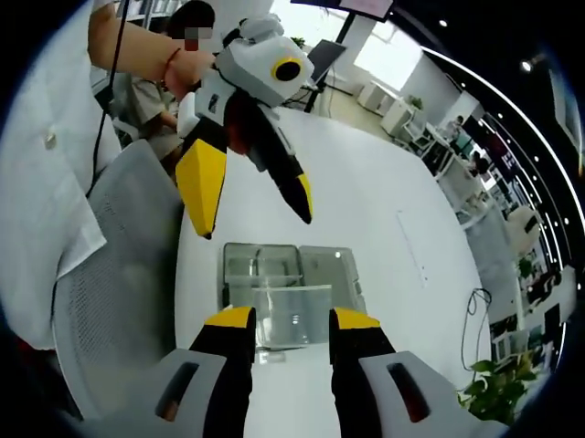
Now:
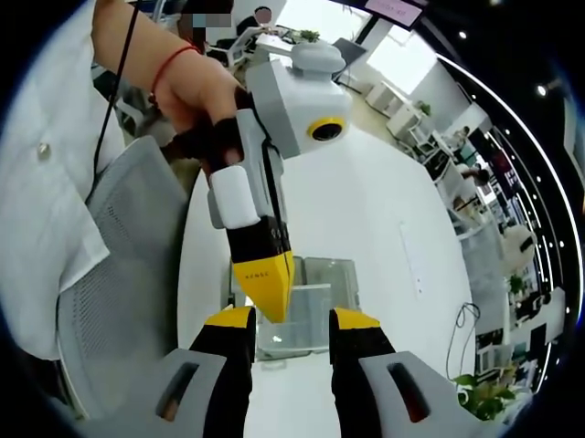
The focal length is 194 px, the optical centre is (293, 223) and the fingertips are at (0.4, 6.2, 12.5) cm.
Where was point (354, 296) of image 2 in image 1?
[354, 284]
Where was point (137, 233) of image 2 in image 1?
[134, 232]
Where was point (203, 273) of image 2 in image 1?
[199, 271]
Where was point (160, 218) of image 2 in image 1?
[156, 219]
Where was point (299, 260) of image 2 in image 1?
[293, 249]
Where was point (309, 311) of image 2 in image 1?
[308, 307]
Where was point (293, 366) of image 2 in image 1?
[294, 359]
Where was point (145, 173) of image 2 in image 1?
[140, 174]
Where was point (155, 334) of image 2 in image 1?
[153, 335]
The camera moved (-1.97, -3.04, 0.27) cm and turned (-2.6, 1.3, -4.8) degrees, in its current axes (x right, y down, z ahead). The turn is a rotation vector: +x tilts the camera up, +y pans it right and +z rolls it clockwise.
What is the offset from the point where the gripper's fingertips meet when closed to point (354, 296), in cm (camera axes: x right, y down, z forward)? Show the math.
In image 1: (354, 284)
Lens distortion: too large to triangulate
Estimated depth ~ 33.5 cm
Right of the camera ~ 11.5 cm
Down from the camera ~ 13.8 cm
Offset = (right, down, depth) - fingertips = (11.5, 13.8, 33.5) - (0.4, 6.2, 12.5) = (11.1, 7.6, 21.0) cm
Would the fingertips close on that exact spot? no
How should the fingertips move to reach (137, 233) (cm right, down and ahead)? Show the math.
In image 1: (134, 232)
Lens distortion: too large to triangulate
Estimated depth ~ 19.7 cm
Right of the camera ~ -20.8 cm
Down from the camera ~ 1.4 cm
Offset = (right, down, depth) - fingertips = (-20.8, 1.4, 19.7) - (0.4, 6.2, 12.5) = (-21.2, -4.8, 7.2) cm
Would the fingertips close on that exact spot? no
